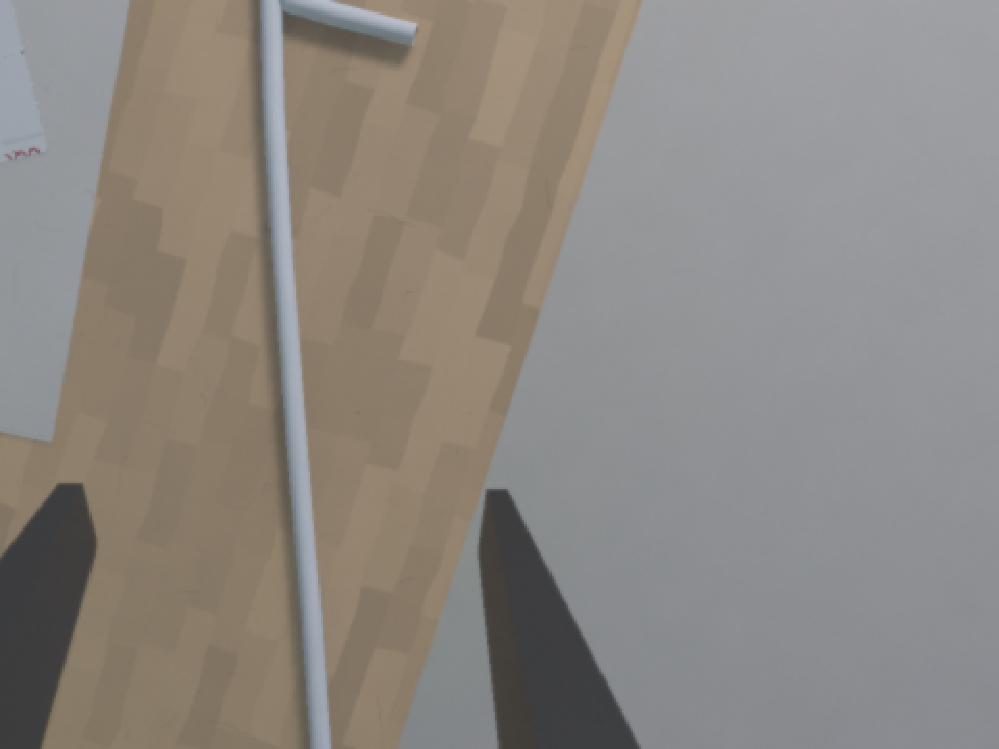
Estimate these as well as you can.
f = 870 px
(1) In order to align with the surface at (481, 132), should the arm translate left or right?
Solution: Pretty sure it's right.
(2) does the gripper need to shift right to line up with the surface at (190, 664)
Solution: No
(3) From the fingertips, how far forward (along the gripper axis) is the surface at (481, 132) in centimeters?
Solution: It's 17.3 centimeters.
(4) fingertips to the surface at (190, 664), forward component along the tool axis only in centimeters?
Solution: 8.0 centimeters ahead.
